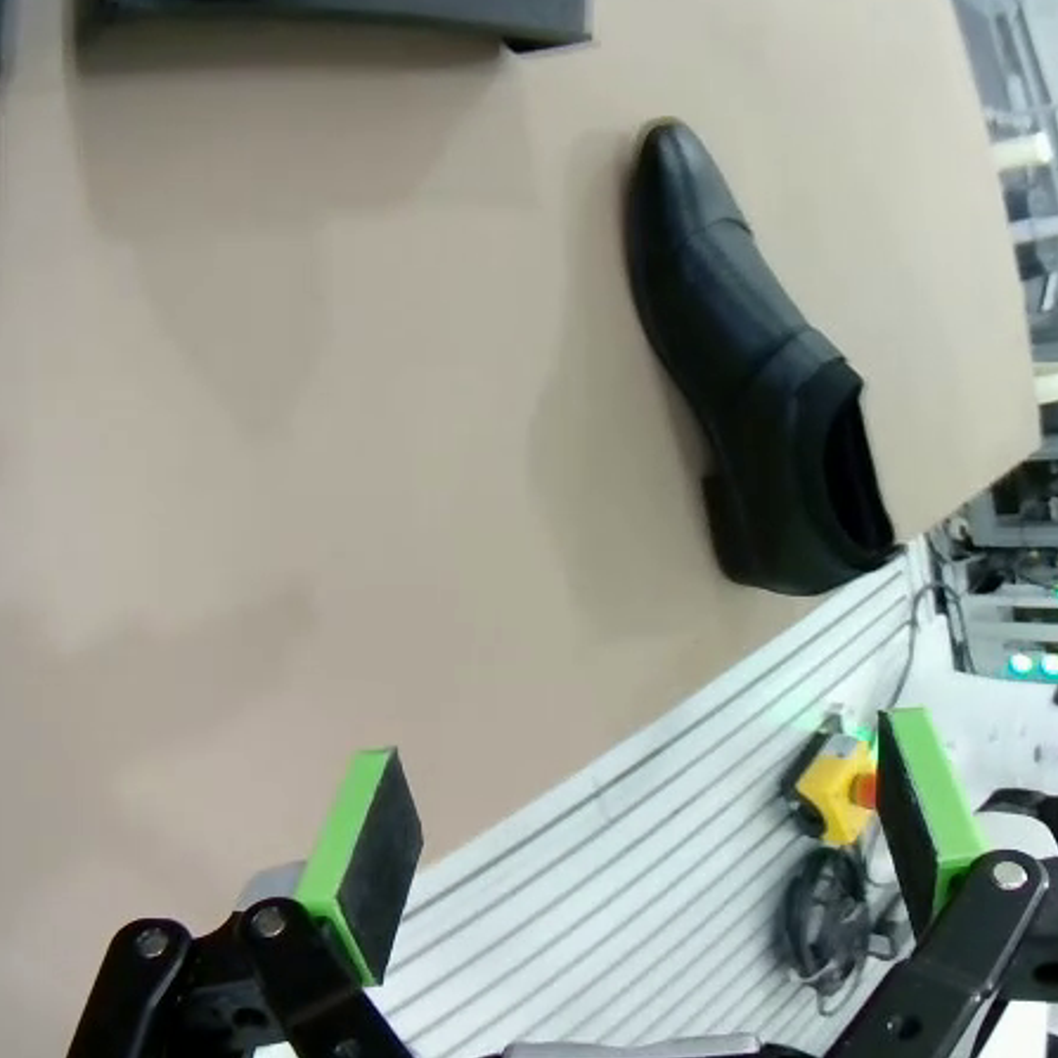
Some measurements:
1. From the image, estimate how long the shoe at (801, 524) really is. Tell me briefly.
My estimate is 0.266m.
2. What would you say the width of the shoe at (801, 524) is? Tell me briefly.
I'd say 0.083m.
